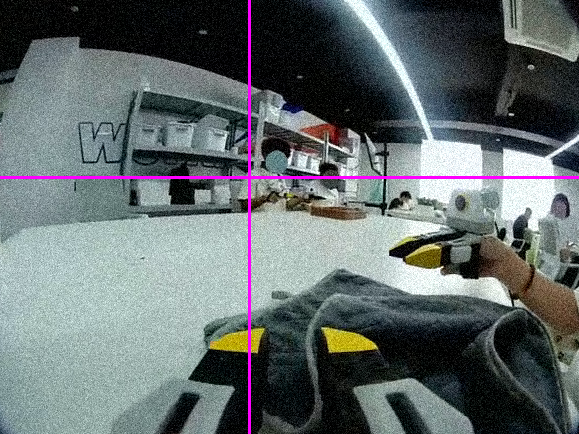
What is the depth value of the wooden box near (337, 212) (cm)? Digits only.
131.1

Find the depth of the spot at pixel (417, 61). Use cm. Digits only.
221.5

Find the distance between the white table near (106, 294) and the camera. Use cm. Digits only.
20.3

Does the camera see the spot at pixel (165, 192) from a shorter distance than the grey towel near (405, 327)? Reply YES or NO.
NO

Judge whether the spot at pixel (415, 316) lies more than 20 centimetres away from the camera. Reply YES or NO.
NO

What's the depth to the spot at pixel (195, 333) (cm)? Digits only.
17.8

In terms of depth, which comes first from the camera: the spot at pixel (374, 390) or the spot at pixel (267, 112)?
spot at pixel (374, 390)

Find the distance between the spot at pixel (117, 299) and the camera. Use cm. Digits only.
20.3

